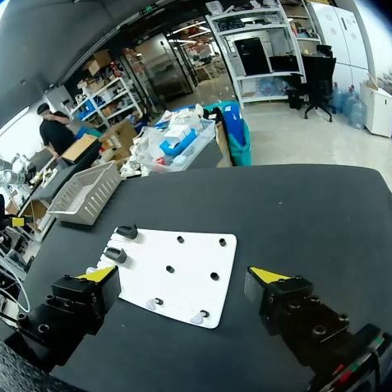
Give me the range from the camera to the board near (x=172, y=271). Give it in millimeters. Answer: 273
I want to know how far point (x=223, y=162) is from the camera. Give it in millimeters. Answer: 1061
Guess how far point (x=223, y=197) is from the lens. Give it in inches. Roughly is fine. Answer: 15
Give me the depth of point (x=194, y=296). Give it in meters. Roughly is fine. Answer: 0.23
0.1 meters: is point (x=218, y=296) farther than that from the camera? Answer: yep
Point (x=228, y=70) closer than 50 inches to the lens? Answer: nope
